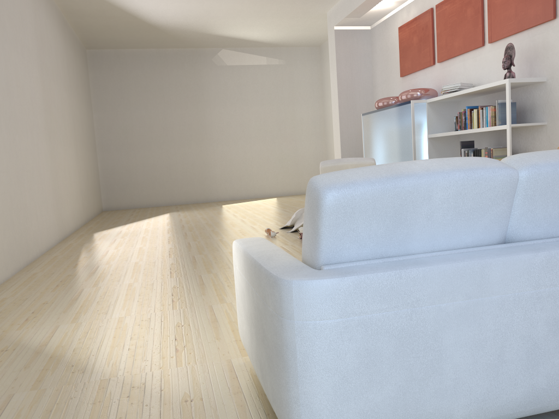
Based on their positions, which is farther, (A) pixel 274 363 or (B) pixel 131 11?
(B) pixel 131 11

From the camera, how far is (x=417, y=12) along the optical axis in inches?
289

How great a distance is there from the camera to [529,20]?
514cm

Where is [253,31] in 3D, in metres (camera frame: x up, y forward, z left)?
(3.71, 10.10, 0.55)

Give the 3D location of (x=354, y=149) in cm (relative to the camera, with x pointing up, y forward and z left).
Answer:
(112, 908, -141)

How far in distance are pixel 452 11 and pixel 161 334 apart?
19.2ft

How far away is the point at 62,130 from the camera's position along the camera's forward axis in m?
7.24

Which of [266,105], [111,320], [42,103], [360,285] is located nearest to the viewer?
[360,285]

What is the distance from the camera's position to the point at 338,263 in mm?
1399

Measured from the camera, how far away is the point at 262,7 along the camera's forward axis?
853 cm

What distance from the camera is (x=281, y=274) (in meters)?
1.34

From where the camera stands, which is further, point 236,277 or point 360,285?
point 236,277

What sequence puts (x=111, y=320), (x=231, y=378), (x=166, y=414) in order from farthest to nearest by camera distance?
(x=111, y=320) > (x=231, y=378) > (x=166, y=414)

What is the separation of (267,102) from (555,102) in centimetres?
756

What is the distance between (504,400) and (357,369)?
0.49 meters

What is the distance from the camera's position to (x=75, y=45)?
30.0ft

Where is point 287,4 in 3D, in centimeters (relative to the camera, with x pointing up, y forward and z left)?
(359, 847, -15)

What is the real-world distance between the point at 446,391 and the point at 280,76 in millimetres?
10983

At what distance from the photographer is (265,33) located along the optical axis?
1029 cm

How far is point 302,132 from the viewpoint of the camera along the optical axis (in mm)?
11930

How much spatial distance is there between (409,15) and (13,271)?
6.55 m

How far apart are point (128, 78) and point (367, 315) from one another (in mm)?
10754

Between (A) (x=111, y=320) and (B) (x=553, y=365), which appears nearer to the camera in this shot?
(B) (x=553, y=365)
